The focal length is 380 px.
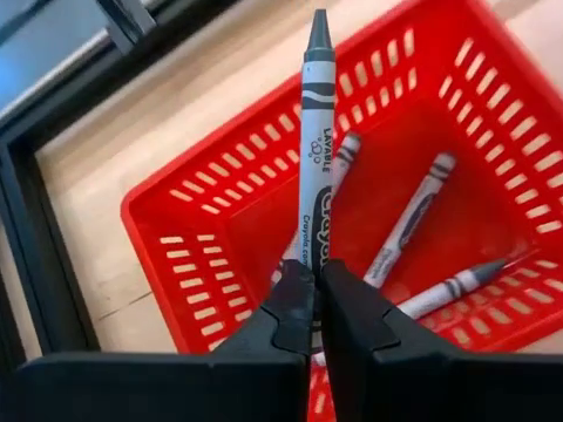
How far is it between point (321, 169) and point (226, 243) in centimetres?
11.2

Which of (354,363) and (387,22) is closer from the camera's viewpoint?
(354,363)

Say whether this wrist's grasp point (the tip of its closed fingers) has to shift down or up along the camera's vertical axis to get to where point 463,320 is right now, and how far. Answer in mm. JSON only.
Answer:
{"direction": "down", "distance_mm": 22}

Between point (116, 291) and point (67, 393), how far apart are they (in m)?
0.201

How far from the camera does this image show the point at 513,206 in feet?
0.516

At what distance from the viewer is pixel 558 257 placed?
0.466 feet

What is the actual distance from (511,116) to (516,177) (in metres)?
0.028

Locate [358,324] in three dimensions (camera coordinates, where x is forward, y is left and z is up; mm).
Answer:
(68, -14, -20)

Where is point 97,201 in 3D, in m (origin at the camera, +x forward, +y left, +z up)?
(0.230, 0.112, 0.006)

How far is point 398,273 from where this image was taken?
0.172 m

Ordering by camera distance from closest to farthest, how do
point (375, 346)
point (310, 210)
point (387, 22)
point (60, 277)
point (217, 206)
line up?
point (375, 346) < point (310, 210) < point (387, 22) < point (217, 206) < point (60, 277)

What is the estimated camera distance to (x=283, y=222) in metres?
0.190

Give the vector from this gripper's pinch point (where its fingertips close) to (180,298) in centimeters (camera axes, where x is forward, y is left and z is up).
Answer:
(4.1, 5.0, -1.5)

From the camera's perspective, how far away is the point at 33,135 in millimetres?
240

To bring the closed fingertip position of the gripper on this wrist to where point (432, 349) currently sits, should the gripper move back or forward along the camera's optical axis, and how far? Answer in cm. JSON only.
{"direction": "back", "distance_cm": 5.0}

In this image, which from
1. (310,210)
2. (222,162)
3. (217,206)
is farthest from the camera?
(217,206)

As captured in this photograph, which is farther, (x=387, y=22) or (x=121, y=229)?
(x=121, y=229)

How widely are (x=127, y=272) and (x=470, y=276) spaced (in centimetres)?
17.9

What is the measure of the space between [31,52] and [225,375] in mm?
314

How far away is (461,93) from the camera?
15.3 centimetres

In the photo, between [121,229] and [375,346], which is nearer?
[375,346]

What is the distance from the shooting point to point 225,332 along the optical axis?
162mm

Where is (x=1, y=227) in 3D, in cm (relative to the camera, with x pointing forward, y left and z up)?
(24.3, 18.1, -1.1)

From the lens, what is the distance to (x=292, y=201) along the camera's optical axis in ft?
0.623

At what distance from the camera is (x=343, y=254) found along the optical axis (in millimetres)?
180

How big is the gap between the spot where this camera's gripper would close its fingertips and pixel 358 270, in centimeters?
7.3

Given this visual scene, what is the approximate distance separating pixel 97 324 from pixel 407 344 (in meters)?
0.208
